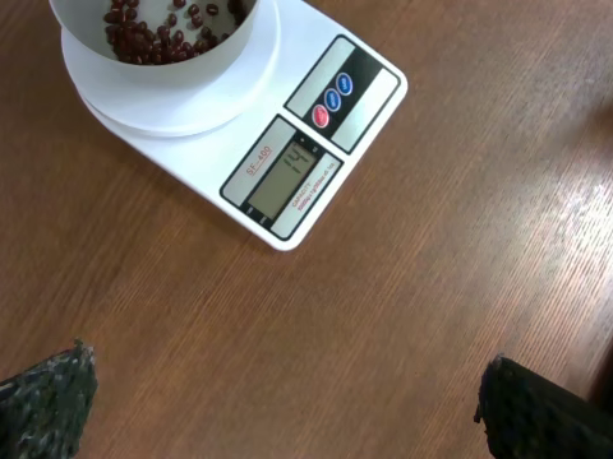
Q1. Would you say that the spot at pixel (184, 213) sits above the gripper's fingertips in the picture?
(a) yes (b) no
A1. (a) yes

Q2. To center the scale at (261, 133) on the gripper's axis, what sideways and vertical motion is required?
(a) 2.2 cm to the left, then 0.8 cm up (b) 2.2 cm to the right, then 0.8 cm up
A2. (a) 2.2 cm to the left, then 0.8 cm up

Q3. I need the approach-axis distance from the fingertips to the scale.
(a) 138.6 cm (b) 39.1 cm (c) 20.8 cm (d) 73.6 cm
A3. (c) 20.8 cm

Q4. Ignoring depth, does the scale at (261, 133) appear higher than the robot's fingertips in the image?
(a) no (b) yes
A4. (b) yes

